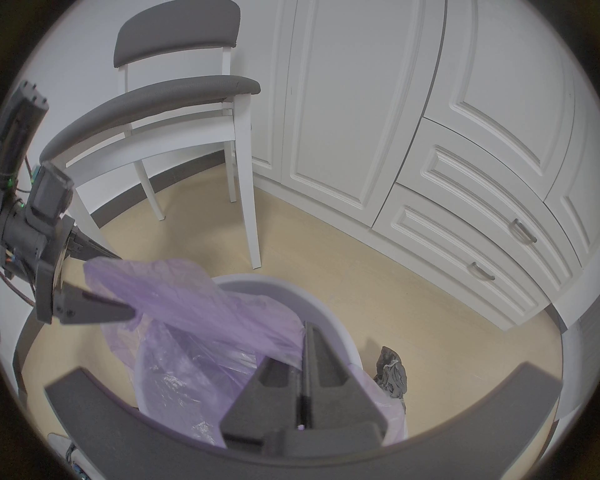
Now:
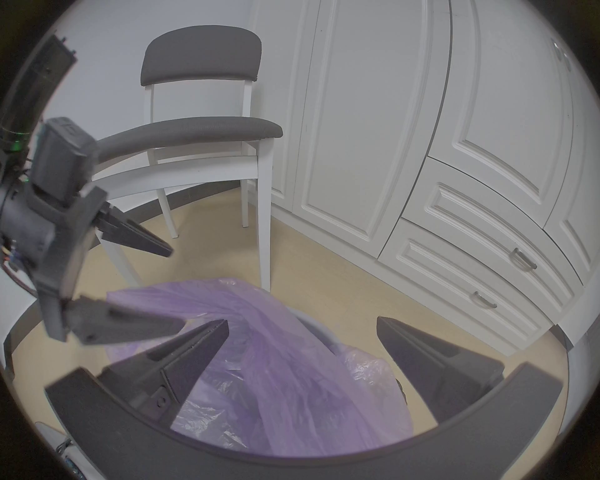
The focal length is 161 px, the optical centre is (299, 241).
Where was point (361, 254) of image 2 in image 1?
[355, 223]
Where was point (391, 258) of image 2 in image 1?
[386, 227]
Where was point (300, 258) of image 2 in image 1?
[291, 230]
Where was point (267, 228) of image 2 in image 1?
[250, 196]
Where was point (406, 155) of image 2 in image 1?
[399, 116]
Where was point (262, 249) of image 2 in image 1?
[248, 220]
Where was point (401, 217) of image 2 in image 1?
[396, 183]
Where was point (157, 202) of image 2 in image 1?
[140, 186]
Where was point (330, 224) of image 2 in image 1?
[321, 193]
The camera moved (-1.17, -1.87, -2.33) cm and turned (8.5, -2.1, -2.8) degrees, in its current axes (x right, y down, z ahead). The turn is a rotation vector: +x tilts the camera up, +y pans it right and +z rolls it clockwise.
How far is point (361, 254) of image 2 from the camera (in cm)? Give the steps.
Match in image 1: (355, 223)
Lens distortion: small
Corrected for the turn = (355, 223) rotated by (-8.5, 2.1, 2.8) degrees = (362, 250)
Shift in y = 250 - 254 = -4 px, too small to triangulate
Depth ~ 58.0 cm
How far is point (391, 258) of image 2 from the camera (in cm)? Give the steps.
Match in image 1: (386, 227)
Lens distortion: too large to triangulate
Depth ~ 49.8 cm
